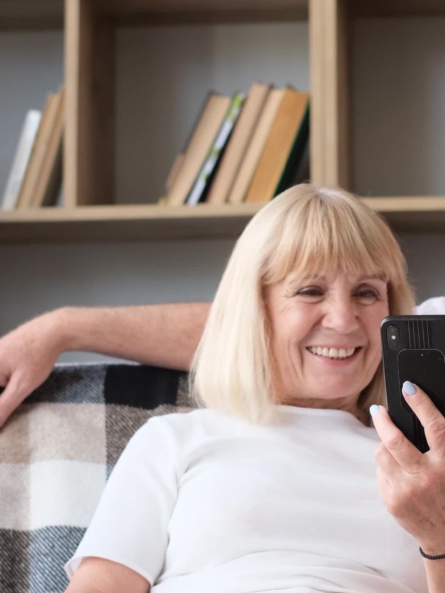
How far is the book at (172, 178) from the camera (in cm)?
235.0
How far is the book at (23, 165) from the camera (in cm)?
241.0
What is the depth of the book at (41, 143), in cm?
238.9
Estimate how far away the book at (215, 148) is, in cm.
231.2
